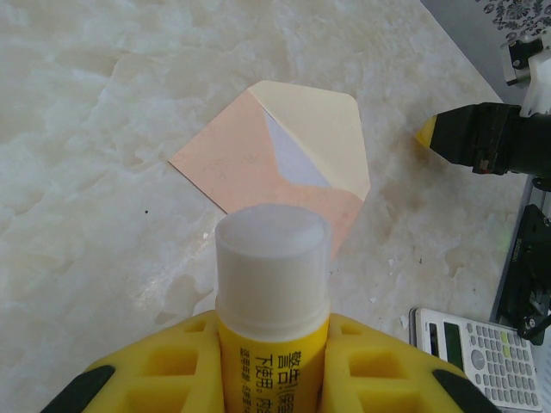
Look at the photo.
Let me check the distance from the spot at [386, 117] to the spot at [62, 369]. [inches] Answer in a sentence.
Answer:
The spot at [386, 117] and the spot at [62, 369] are 15.5 in apart.
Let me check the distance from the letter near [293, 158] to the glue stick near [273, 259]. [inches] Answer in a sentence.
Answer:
The letter near [293, 158] and the glue stick near [273, 259] are 10.6 in apart.
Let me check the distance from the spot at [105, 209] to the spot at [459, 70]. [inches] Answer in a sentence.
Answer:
The spot at [105, 209] and the spot at [459, 70] are 21.7 in apart.
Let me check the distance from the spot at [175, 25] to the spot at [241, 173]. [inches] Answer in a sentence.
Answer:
The spot at [175, 25] and the spot at [241, 173] are 6.0 in apart.
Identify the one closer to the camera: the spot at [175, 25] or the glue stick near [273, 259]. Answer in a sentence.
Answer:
Measured from the camera, the closer of the spot at [175, 25] and the glue stick near [273, 259] is the glue stick near [273, 259].
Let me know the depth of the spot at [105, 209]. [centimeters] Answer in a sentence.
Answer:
From the viewpoint of this photo, the spot at [105, 209] is 23.4 cm away.
